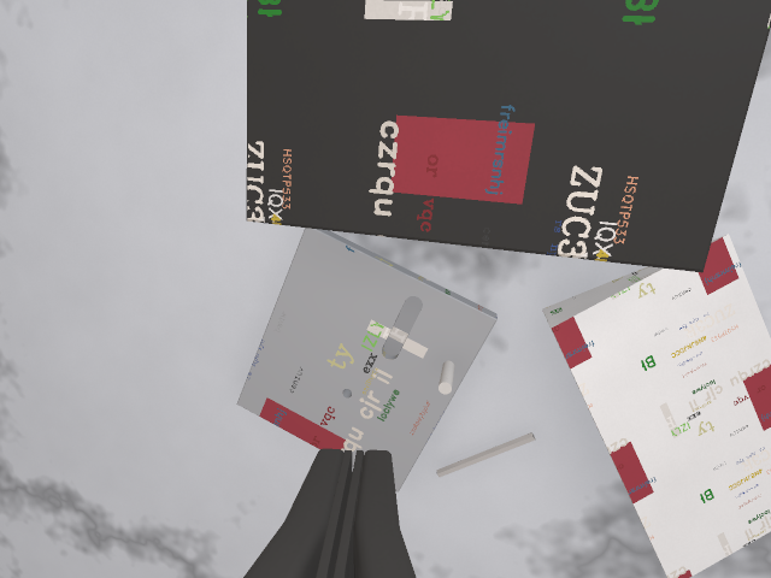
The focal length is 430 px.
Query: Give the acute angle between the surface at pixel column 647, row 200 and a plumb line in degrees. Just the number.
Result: 90
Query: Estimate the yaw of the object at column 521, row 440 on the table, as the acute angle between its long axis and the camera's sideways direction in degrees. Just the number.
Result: 32
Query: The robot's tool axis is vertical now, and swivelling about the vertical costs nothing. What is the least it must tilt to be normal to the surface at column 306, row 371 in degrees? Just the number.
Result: 0
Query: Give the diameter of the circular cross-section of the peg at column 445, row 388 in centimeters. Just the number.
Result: 0.5
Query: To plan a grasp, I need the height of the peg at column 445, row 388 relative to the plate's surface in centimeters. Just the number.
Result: 2.1
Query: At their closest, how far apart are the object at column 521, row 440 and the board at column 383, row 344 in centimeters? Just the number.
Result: 1.1
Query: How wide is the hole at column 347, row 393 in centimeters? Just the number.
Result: 0.5
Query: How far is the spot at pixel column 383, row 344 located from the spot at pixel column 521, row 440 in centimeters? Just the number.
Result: 7.5
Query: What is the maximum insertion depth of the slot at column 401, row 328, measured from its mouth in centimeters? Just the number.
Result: 0.5
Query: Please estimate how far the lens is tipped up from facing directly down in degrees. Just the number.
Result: 18
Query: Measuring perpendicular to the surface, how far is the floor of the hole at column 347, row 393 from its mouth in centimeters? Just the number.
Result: 0.7
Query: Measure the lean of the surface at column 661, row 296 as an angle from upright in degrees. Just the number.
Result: 71
